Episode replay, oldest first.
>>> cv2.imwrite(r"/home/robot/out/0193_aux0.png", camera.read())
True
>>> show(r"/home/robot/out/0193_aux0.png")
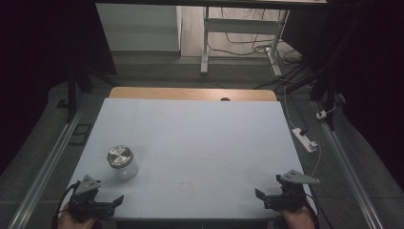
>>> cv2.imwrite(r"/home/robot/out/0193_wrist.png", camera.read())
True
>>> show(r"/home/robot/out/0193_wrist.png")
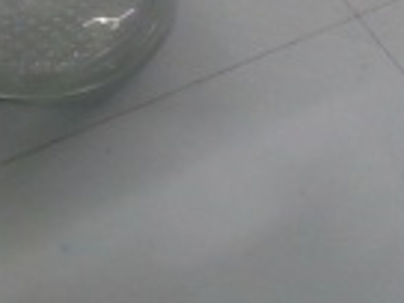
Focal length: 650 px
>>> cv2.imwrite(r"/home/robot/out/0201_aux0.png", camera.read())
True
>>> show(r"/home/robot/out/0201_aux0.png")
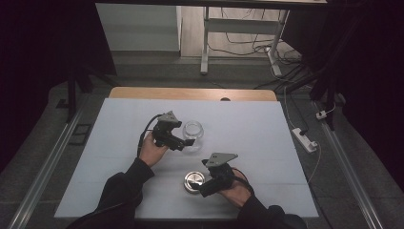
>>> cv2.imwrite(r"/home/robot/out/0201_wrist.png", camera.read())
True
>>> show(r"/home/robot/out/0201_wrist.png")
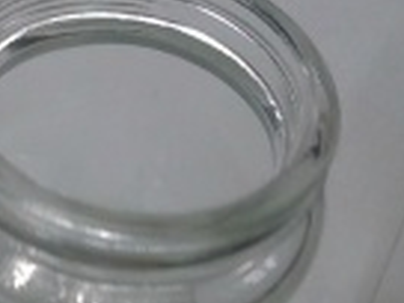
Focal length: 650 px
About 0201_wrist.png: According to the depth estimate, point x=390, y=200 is 0.240 metres from the camera.
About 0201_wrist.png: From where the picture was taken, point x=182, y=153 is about 0.230 metres away.
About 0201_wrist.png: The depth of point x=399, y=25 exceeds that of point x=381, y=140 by 0.058 metres.
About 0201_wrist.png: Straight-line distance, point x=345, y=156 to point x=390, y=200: 0.023 metres.
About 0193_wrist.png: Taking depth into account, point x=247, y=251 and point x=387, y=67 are 0.065 metres apart.
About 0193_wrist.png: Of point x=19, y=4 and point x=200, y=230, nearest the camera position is point x=200, y=230.
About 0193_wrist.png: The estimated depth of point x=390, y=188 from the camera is 0.155 metres.
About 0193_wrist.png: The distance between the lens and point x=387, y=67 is 0.173 metres.
